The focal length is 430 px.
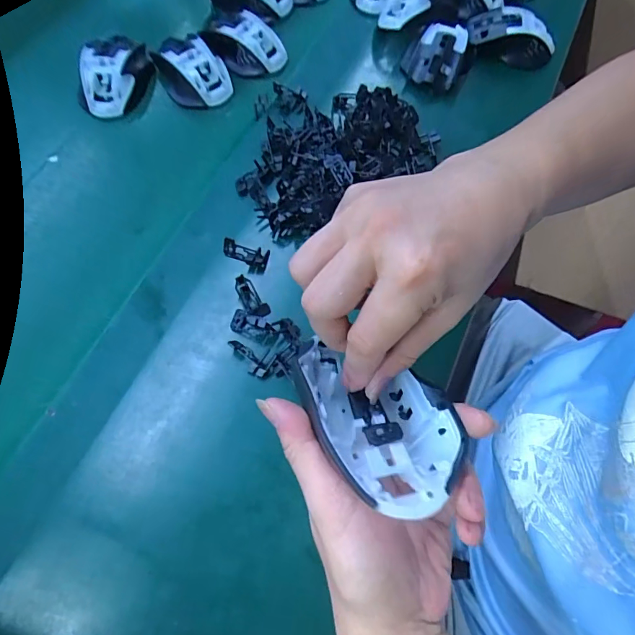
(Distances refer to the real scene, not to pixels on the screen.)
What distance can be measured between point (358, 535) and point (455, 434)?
2.76 inches

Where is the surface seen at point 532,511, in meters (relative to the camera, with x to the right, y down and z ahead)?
(0.140, 0.126, 0.278)

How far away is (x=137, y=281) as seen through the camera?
1.371 feet

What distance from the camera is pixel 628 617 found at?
0.211 meters

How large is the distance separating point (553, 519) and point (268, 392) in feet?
0.748

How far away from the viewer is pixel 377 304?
0.200 m

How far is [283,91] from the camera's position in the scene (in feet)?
1.682

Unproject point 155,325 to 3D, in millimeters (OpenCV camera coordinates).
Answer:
(-150, 7, 395)

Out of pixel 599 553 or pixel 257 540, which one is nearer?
pixel 599 553

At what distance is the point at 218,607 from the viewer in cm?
31.5

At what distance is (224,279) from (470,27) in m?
0.460

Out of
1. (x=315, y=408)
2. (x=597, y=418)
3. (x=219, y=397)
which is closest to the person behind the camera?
(x=315, y=408)

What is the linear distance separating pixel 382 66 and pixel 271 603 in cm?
61.0

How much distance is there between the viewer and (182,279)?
41.7 cm

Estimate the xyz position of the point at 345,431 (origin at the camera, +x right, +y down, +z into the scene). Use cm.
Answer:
(1.6, 6.5, 24.5)

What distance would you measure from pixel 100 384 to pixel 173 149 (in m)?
0.279

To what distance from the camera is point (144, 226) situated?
448mm

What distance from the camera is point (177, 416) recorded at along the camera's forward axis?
365mm

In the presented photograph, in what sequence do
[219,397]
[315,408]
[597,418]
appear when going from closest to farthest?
[315,408]
[597,418]
[219,397]

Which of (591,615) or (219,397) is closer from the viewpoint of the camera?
(591,615)

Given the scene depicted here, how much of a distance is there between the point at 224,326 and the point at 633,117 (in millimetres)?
340

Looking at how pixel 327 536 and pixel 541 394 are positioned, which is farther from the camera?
pixel 541 394

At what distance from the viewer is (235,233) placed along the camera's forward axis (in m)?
0.432
